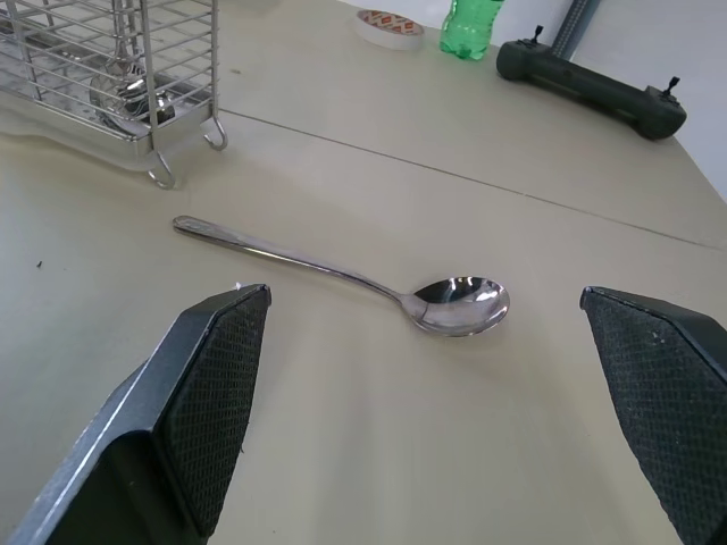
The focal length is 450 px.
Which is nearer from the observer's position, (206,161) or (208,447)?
(208,447)

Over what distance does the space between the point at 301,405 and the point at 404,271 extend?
0.100 metres

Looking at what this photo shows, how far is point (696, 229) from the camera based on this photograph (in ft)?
1.258

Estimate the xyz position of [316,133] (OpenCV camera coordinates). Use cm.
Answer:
(-3.3, -10.8, 34.5)

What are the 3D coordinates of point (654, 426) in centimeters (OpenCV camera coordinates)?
(5.1, 2.6, 7.5)

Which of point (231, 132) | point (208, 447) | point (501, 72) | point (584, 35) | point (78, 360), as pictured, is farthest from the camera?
point (584, 35)

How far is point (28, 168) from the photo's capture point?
243 mm

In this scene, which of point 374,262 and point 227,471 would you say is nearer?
point 227,471

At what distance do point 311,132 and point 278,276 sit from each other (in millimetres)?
164

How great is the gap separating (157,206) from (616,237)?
323 mm

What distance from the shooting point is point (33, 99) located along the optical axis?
0.249 m

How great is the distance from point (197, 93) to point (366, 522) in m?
0.258

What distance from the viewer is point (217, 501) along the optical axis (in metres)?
0.071

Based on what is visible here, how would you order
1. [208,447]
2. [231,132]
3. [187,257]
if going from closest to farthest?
[208,447], [187,257], [231,132]

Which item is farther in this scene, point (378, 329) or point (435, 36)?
point (435, 36)

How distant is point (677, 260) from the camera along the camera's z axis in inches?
13.20

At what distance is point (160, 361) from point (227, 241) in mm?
174

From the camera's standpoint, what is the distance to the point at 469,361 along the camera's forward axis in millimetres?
210

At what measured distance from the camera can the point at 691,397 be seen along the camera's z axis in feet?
0.222

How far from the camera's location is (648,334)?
3.09 inches

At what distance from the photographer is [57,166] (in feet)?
0.815

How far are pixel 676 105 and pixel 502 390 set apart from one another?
0.521 meters

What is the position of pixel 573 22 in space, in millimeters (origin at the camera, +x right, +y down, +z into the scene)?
(365, -426, 749)
